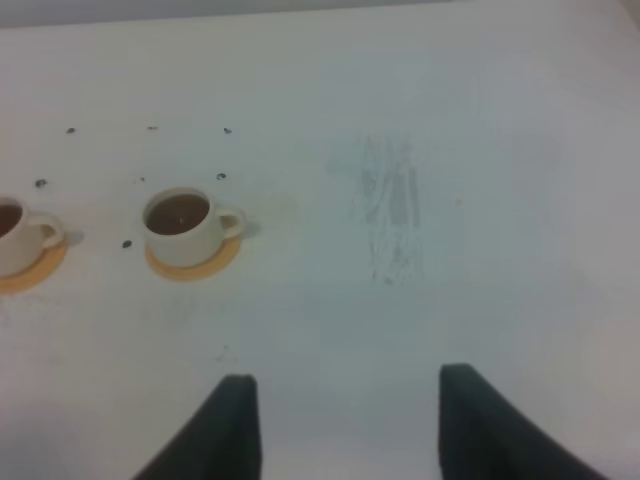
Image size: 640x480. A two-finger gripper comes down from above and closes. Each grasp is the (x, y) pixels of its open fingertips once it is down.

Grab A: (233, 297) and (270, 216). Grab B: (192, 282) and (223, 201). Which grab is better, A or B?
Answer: B

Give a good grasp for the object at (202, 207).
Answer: [[138, 241], [252, 241]]

